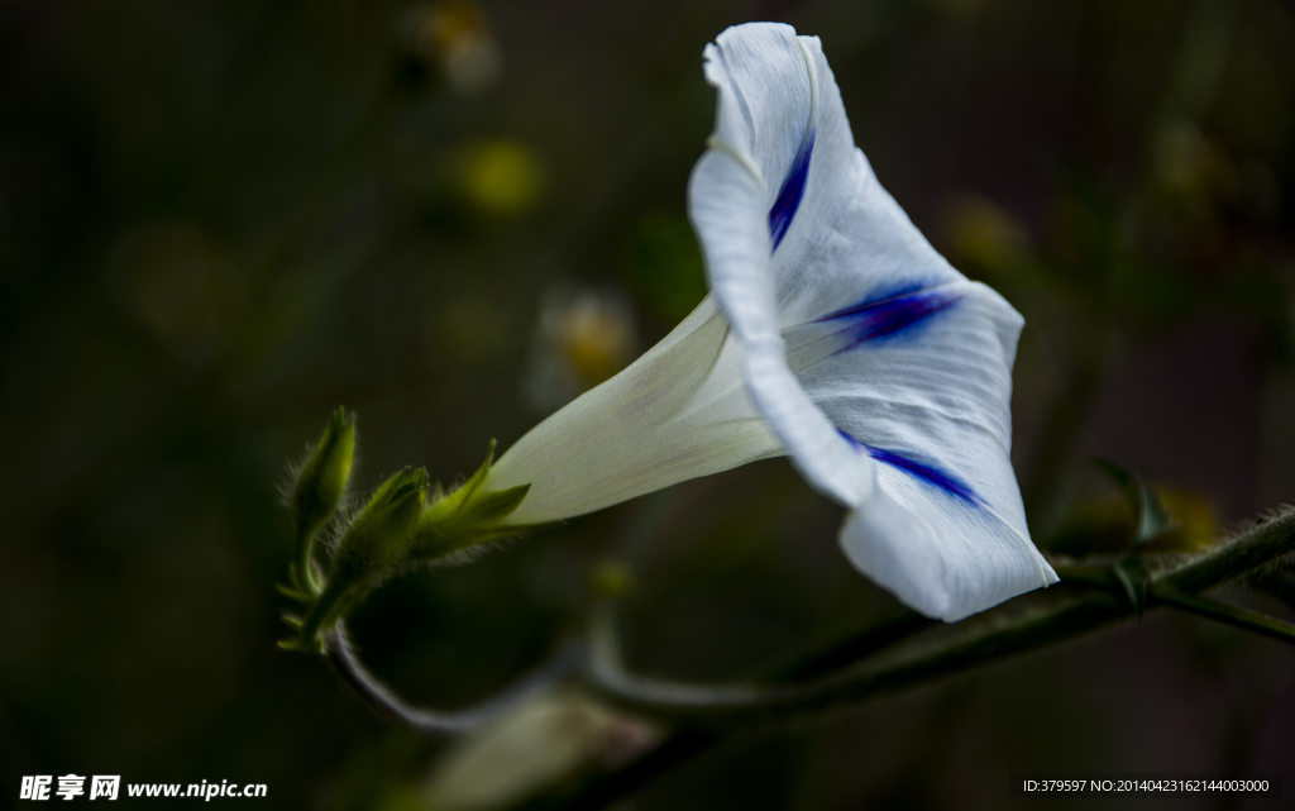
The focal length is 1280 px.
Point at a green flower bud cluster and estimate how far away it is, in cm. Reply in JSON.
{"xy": [378, 530], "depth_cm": 11.0}
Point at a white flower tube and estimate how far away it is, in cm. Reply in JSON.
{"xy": [812, 356], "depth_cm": 12.3}
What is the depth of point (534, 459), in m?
0.115
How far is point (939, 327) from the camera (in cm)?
12.6
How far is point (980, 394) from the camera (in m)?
0.122
